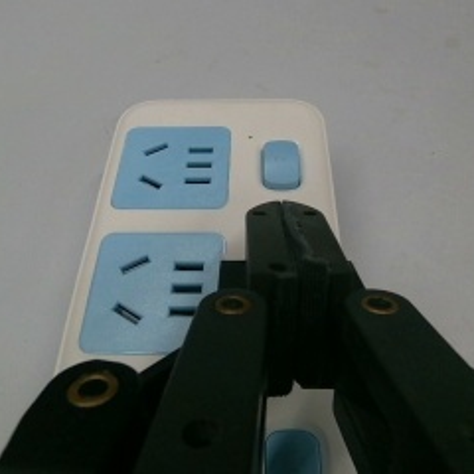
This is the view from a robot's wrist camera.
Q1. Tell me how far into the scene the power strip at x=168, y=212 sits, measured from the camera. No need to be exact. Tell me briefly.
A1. 122 mm or so.

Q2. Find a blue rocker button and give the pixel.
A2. x=281, y=164

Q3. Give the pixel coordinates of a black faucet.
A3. I don't see the black faucet anywhere in the frame.

